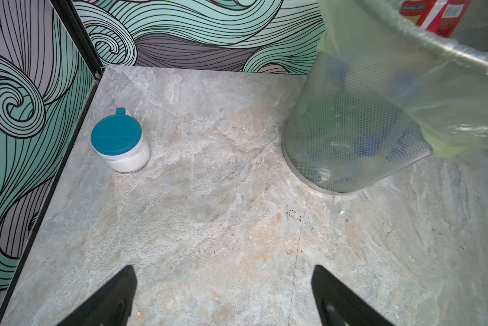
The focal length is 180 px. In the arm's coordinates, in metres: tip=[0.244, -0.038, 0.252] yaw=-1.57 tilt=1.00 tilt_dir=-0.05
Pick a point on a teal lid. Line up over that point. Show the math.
Teal lid: pixel (119, 141)
Spot straight below the gripper: (212, 280)
Offset right in the image ≈ -0.169 m
Offset up in the image ≈ 0.200 m
Image right, in the arm's axes = (cos(yaw), sin(yaw)) = (cos(-1.57), sin(-1.57)) = (0.001, -1.000)
Image up, in the arm's axes = (-sin(yaw), cos(yaw)) = (1.000, 0.001)
Move = offset right × image right + offset up × image up = -0.169 × (0.001, -1.000) + 0.200 × (1.000, 0.001) = (0.200, 0.169) m
New position = tip + move = (0.244, -0.038) + (0.200, 0.169) = (0.444, 0.131) m
Distance to move = √(0.200² + 0.169²) = 0.262 m
Already lined up (within 0.02 m)? 0.262 ≥ 0.02, so no
